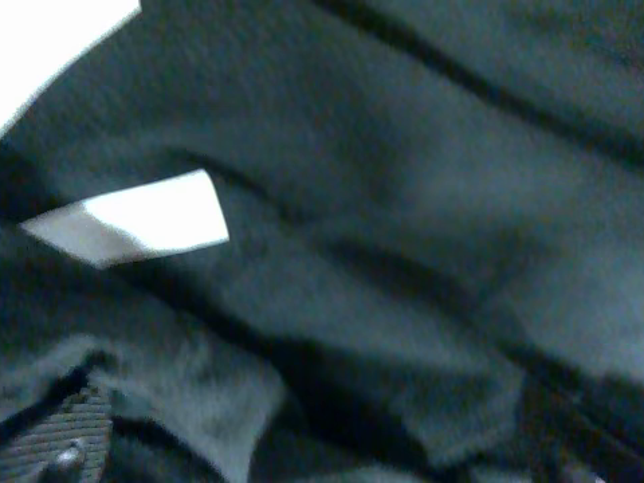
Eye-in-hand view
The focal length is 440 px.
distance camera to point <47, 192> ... 8.7 centimeters
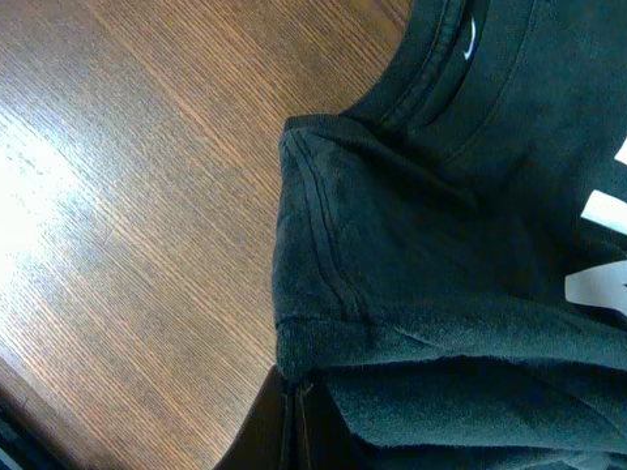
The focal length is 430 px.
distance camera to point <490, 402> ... 20.2 centimeters
